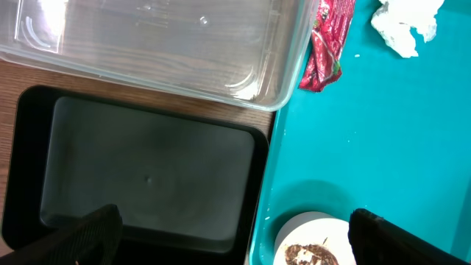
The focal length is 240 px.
How distant is the black tray at (163, 163) from the gripper fingertips?
Answer:
I estimate 22.8 centimeters.
In the wrist-mounted camera's frame, is an up or a down shift needed to point at the small white tissue?
Answer:
Camera frame says up.
Hey, is the teal tray at (370, 148) within 36 centimeters of your fingertips right now? (Y/N)
Answer:
Y
Does reaching the small white tissue mean moving the hand left or right?
Answer:
Right.
How far forward, along the gripper's axis, is the small white tissue from the tips of the jaws?
Answer:
Close to 23.1 centimeters.
